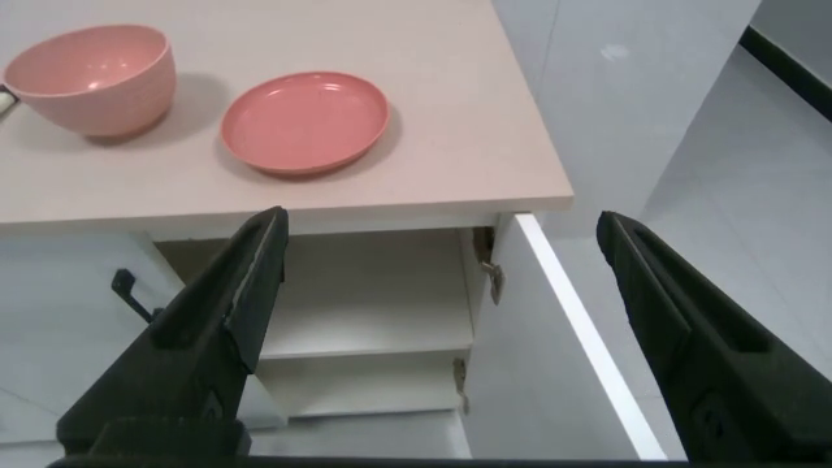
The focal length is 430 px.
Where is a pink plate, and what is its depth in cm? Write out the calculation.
Location: (304, 122)
Edges: (223, 137), (387, 109)
Span in pixels = sqrt((387 - 223)^2 + (137 - 109)^2) = 166 px
Physical span: about 16.9 cm
Distance = focal length * physical span / span in pixels = 430 * 16.9 / 166 = 43.8 cm
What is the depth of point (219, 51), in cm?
55.2
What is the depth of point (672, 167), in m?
1.539
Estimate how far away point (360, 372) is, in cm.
95.1
